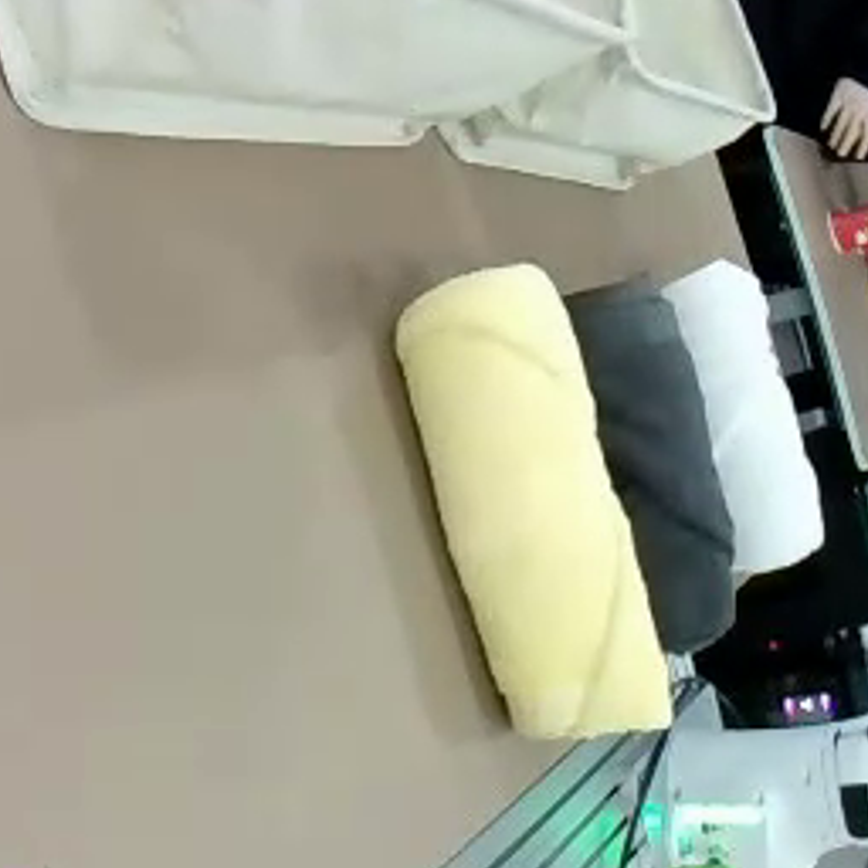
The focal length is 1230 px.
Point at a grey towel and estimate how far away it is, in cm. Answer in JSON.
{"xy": [652, 428], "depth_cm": 64.3}
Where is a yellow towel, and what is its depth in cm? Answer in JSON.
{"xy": [540, 547], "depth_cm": 52.9}
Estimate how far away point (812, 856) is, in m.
1.01
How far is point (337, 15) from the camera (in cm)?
38.3
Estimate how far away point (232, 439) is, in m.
0.45
